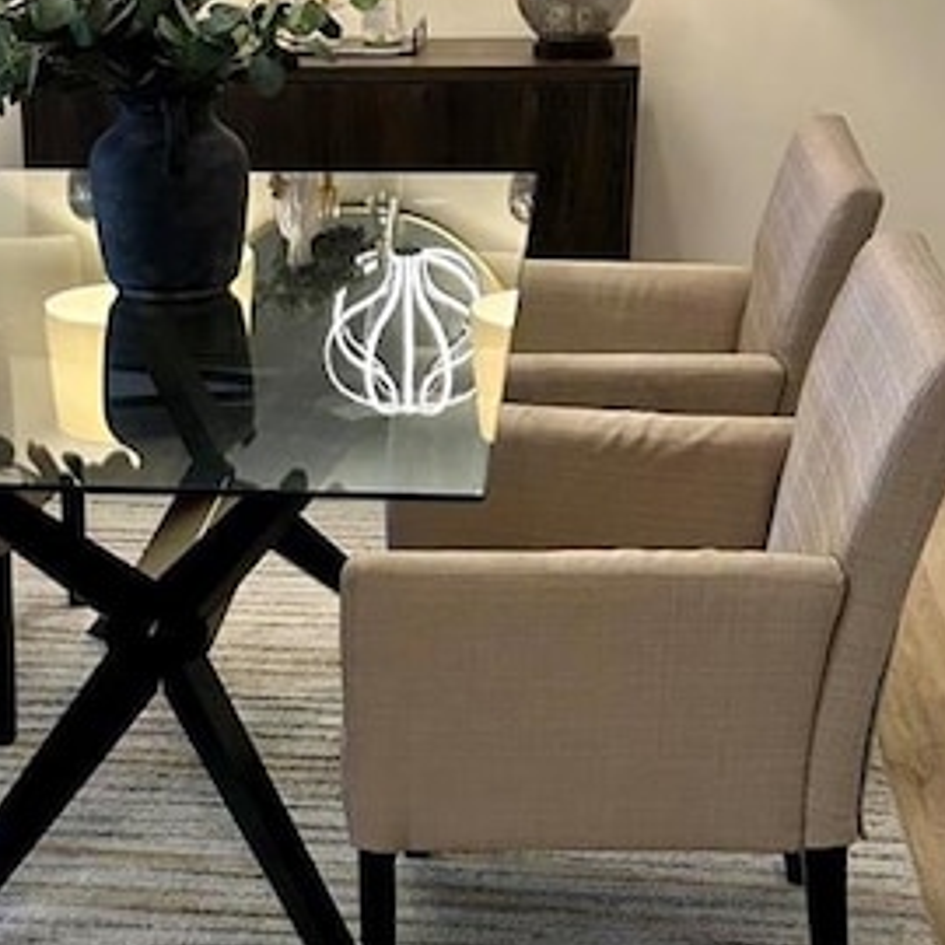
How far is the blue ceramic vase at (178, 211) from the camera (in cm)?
258.8
